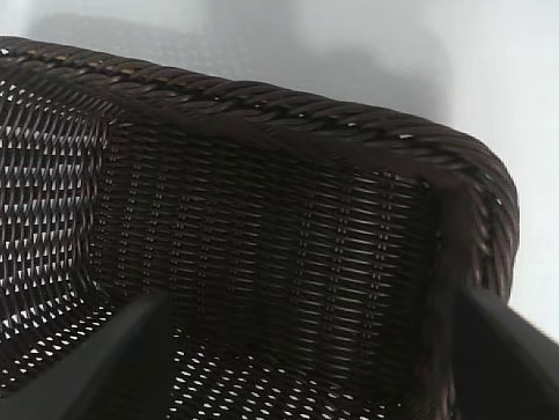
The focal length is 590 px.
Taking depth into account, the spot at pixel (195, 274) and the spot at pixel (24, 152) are 13.0 centimetres apart.
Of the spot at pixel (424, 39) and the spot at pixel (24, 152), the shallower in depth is the spot at pixel (424, 39).
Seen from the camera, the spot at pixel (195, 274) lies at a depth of 38.2 centimetres.
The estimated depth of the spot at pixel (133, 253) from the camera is 40.0 centimetres.
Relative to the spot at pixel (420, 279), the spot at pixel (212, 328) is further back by 4.9 centimetres.
